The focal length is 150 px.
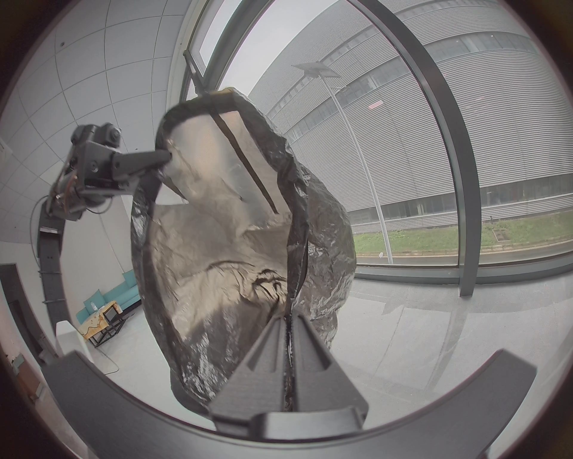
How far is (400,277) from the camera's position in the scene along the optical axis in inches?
27.62

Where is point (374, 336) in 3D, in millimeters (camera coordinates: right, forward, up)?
(373, 526, -450)

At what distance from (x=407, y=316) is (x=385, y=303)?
0.462 ft

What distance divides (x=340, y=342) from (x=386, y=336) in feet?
0.660

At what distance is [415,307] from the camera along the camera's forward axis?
20.99 inches

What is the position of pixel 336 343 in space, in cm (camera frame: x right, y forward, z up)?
(22.3, 58.0, -50.6)

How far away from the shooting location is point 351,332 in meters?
0.600

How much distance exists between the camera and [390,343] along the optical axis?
45.7 cm

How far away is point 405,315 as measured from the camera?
53.3 cm

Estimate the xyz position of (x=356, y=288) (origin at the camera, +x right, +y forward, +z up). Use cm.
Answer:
(42.0, 84.6, -34.9)

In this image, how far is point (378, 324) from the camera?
0.565 metres

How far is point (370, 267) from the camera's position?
893 mm

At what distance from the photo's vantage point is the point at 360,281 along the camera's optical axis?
889 mm

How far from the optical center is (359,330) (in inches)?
23.20
